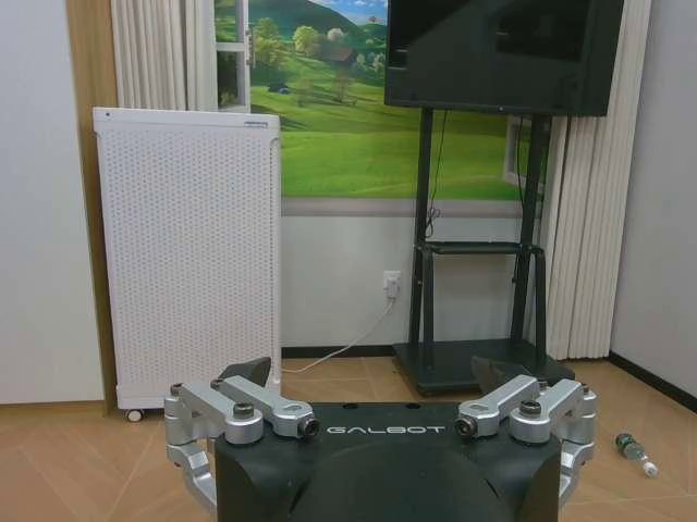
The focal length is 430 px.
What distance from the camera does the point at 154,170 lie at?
4.387 feet

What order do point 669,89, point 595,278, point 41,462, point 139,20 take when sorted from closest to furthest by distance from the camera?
point 41,462 → point 139,20 → point 669,89 → point 595,278

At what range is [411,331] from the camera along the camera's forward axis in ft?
6.611

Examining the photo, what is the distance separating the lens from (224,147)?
1.352 metres

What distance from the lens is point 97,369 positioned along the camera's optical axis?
1486 mm

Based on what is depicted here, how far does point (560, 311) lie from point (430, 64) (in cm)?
128.4

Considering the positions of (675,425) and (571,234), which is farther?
(571,234)

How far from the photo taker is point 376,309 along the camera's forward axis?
209.8 centimetres

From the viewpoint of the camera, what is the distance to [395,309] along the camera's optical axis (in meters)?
2.111

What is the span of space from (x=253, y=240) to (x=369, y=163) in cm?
76.3

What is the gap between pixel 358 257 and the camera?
6.665 feet

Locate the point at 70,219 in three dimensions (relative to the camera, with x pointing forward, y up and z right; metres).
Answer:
(1.362, 0.158, -0.903)

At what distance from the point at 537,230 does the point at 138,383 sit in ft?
6.095

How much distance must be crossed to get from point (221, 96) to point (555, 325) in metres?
1.858

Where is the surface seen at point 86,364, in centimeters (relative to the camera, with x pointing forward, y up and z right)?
(147.8, -33.7, -92.2)

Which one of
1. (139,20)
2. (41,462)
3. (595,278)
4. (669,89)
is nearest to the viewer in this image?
(41,462)

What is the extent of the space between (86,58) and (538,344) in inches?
80.37

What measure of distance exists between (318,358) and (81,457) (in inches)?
40.90

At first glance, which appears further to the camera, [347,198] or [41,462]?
[347,198]

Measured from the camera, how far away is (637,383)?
6.363 feet

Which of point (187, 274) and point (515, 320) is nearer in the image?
point (187, 274)

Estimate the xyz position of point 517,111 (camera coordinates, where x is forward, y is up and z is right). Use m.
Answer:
(1.734, 0.638, 0.676)

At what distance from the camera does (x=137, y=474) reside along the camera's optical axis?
126.0cm
